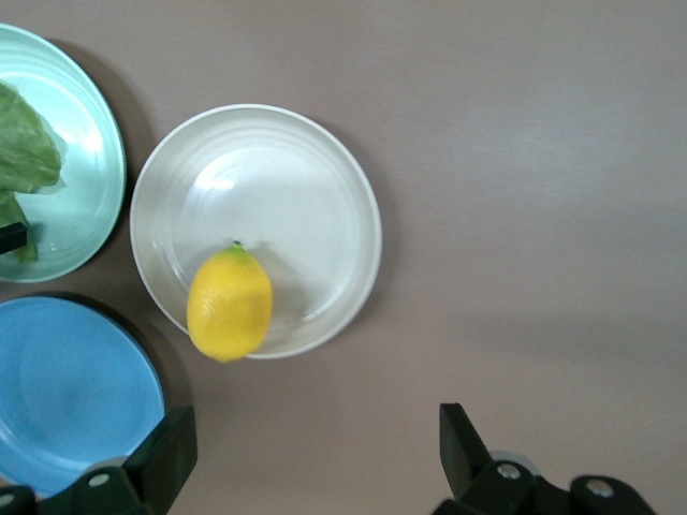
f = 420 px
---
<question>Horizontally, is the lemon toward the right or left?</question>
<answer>left</answer>
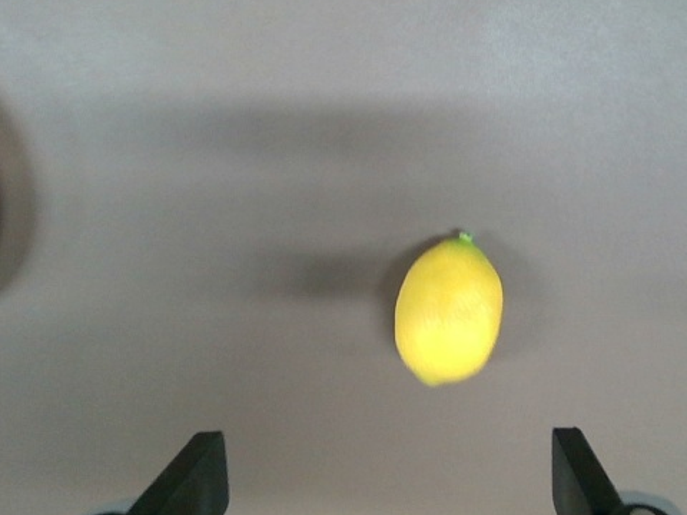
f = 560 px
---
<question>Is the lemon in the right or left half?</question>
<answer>right</answer>
